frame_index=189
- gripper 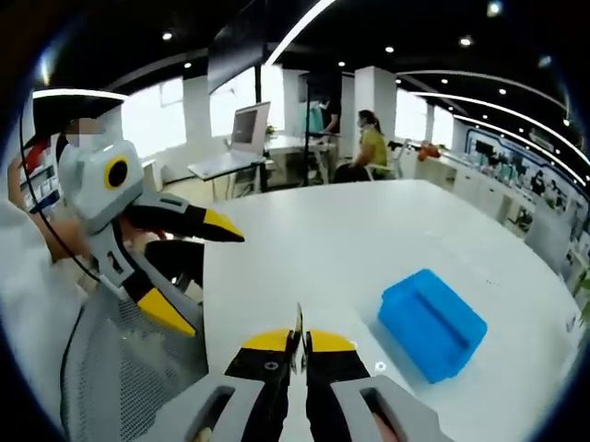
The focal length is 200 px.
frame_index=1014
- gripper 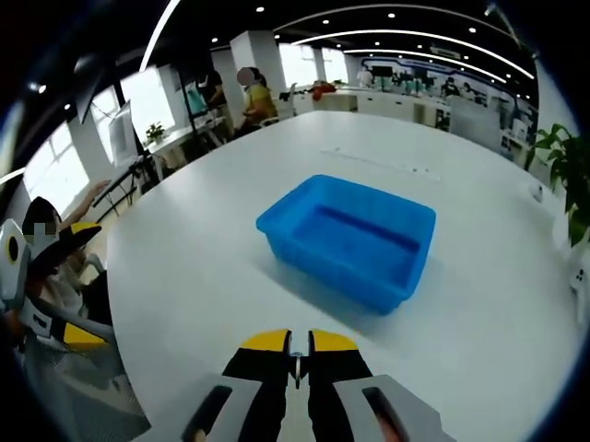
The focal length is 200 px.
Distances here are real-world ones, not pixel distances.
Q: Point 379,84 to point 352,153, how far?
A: roughly 5.230 meters
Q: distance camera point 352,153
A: roughly 0.433 meters
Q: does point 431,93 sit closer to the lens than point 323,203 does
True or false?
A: false
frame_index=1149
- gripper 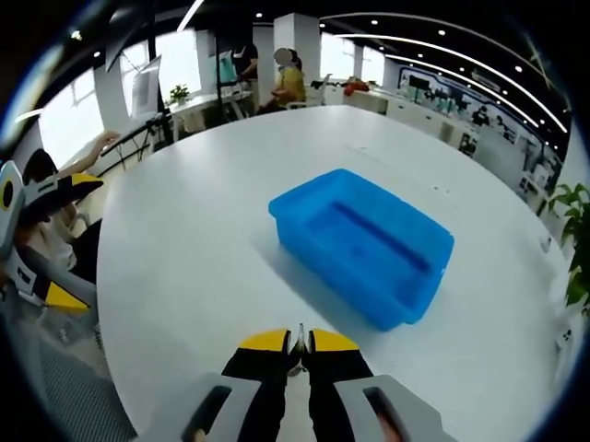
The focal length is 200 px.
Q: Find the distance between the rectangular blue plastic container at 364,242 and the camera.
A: roughly 0.223 meters
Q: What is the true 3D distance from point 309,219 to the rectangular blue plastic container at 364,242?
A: roughly 0.074 meters
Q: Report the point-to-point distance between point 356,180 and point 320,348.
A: roughly 0.202 meters
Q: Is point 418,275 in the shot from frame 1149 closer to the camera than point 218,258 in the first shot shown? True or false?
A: true
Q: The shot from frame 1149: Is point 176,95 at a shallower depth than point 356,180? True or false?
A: false
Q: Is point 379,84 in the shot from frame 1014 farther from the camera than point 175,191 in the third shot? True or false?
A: true
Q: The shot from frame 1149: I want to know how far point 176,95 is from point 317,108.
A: roughly 2.545 meters
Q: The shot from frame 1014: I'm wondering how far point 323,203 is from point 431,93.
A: roughly 5.282 meters
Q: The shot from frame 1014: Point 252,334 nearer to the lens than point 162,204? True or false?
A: true
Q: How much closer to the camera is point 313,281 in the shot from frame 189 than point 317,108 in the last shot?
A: 0.417 meters
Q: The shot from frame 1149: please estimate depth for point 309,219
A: roughly 0.245 meters
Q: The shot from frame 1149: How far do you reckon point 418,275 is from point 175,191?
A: roughly 0.404 meters
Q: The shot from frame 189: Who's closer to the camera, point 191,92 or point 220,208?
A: point 220,208
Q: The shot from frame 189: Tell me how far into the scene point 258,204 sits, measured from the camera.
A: roughly 0.642 meters
